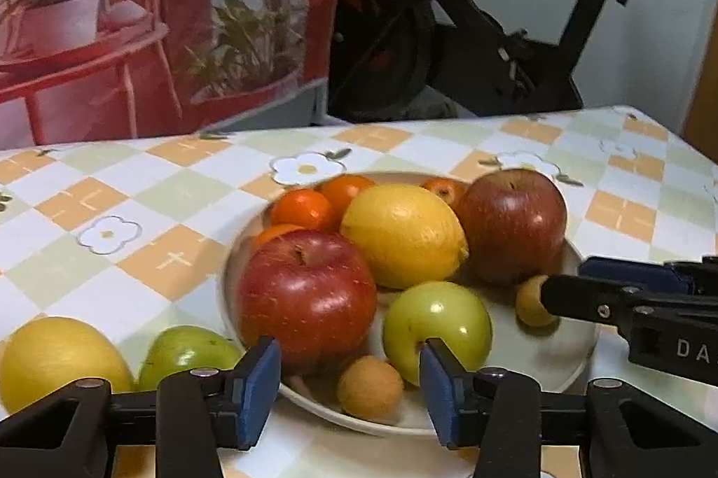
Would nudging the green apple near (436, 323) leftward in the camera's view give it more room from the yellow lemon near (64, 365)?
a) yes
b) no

b

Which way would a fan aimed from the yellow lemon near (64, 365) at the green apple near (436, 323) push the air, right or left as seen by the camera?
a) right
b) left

a

